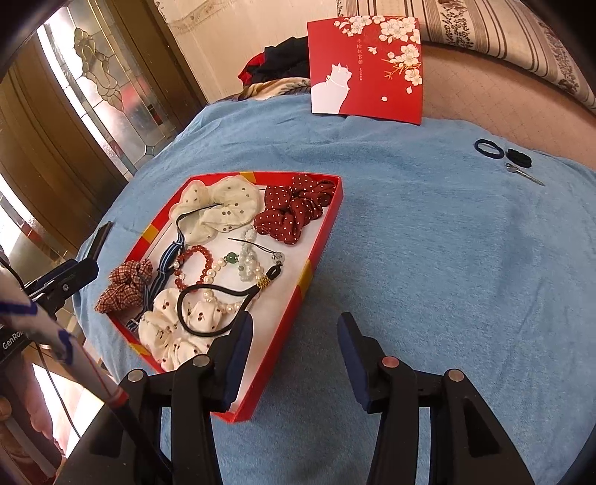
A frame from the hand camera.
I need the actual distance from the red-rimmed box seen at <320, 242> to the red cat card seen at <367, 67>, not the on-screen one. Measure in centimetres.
They're about 37.2 centimetres apart.
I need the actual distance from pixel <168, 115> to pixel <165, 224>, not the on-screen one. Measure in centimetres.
They're about 90.5 centimetres apart.
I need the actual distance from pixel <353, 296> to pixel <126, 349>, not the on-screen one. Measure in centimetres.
They're about 28.4 centimetres apart.
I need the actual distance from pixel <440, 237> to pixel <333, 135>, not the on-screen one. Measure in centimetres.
They're about 25.5 centimetres apart.
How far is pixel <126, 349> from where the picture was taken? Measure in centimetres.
I'd say 22.0 centimetres.
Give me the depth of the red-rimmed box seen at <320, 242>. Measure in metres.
That's 0.212 metres.
